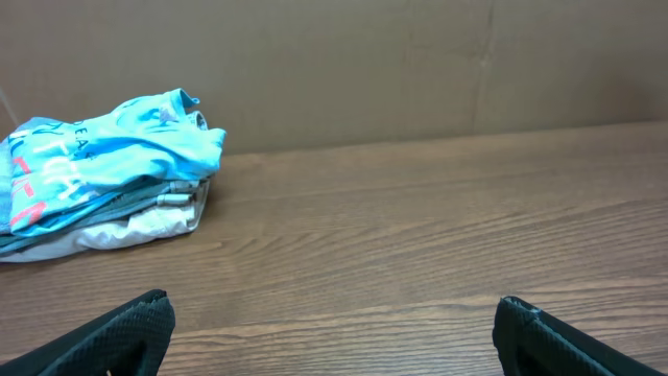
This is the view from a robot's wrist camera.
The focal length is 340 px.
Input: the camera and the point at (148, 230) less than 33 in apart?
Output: yes
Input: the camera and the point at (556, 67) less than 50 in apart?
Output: yes
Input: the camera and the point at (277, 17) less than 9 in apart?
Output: no
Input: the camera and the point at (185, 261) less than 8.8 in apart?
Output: no
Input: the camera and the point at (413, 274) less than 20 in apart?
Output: yes
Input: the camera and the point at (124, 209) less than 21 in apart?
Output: yes
